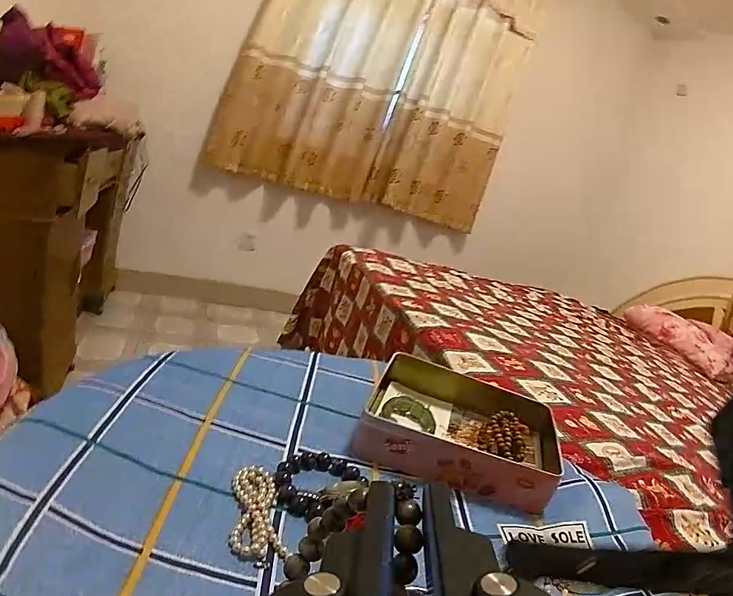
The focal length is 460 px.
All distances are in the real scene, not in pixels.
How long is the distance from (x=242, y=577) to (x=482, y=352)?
665 millimetres

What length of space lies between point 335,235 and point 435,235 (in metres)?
0.58

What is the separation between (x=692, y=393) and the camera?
1.15 metres

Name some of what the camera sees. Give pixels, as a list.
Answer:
- wooden cabinet [8,224]
- pearl strand [252,516]
- open pink tin [458,442]
- green bangle [410,413]
- dark blue bead bracelet [311,464]

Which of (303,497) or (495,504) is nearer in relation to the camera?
(303,497)

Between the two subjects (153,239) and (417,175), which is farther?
(417,175)

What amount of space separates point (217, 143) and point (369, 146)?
2.459 ft

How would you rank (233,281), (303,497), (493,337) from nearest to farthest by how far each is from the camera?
(303,497)
(493,337)
(233,281)

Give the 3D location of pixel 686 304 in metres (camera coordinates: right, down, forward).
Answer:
(1.767, -0.038, 2.089)

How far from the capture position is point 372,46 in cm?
205.4

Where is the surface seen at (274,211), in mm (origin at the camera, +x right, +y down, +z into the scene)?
(-468, -450, 2279)

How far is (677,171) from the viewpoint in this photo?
2.29 metres

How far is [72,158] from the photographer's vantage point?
921mm

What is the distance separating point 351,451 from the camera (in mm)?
408

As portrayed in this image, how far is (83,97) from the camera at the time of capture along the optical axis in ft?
4.04

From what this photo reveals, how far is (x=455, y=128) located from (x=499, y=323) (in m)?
1.57

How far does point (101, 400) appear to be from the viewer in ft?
1.13

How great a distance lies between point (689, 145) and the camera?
2.23 m
